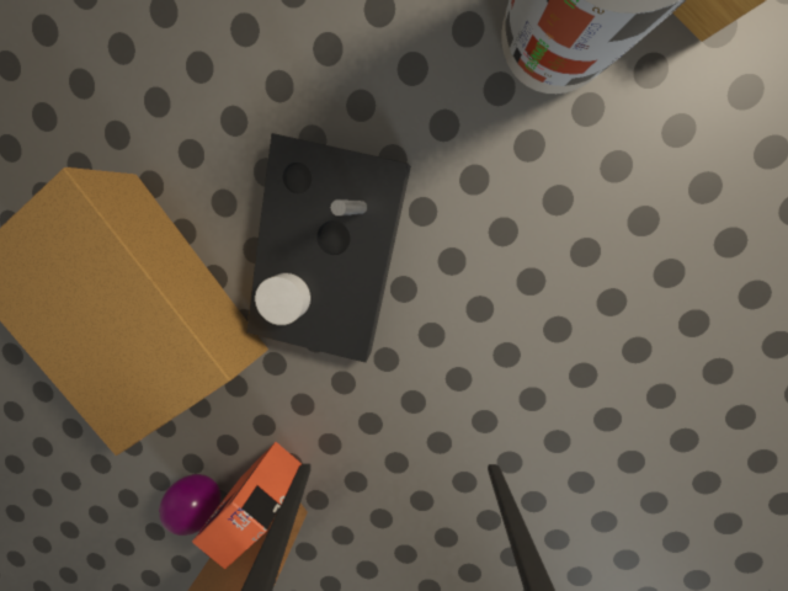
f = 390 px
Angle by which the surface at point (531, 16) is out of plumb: 0 degrees
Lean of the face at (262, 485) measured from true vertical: 0 degrees
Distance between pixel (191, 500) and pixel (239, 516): 6 cm
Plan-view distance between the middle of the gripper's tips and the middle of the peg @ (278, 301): 10 cm
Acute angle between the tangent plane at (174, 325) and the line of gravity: 90 degrees
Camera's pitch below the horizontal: 75 degrees
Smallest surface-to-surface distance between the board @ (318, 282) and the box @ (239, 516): 9 cm
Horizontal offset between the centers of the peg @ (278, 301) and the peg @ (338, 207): 7 cm
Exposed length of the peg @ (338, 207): 5 cm
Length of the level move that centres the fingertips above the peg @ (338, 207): 12 cm
